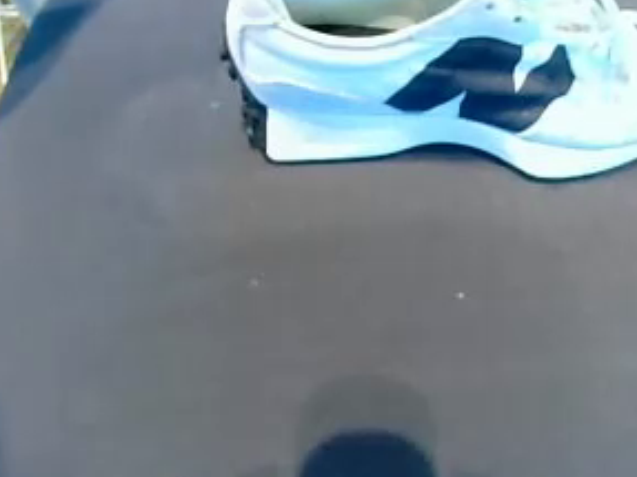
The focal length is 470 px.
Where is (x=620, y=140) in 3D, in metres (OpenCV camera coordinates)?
(0.163, -0.062, 0.218)

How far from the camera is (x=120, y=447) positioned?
0.222 m

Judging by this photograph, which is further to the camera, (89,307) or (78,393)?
(89,307)

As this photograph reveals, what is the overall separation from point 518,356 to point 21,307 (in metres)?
0.306

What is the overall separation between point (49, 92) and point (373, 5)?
0.273 m

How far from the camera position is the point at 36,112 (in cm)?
33.4

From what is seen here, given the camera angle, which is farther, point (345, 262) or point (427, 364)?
point (345, 262)

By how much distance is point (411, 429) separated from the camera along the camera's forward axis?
0.690 ft

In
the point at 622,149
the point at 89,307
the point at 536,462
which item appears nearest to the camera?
the point at 536,462

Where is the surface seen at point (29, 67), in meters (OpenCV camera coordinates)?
(-0.273, -0.175, 0.363)

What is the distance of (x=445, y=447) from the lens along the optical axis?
20.5 cm

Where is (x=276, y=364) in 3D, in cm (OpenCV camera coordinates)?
(-2.2, 6.4, 23.1)

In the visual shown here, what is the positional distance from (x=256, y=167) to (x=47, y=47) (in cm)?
28.5

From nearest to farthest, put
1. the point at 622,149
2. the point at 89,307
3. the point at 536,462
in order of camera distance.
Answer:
1. the point at 536,462
2. the point at 622,149
3. the point at 89,307

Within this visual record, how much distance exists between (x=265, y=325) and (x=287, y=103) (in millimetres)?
116

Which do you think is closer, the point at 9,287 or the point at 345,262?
the point at 345,262

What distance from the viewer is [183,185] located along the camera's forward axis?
0.280 meters

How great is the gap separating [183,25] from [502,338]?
1.085 feet

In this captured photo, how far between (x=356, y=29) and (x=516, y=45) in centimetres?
10.7

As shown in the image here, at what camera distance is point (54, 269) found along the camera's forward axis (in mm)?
271

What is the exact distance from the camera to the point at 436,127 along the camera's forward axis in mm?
250

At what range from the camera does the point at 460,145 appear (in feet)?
0.887

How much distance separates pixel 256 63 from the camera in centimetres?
21.6
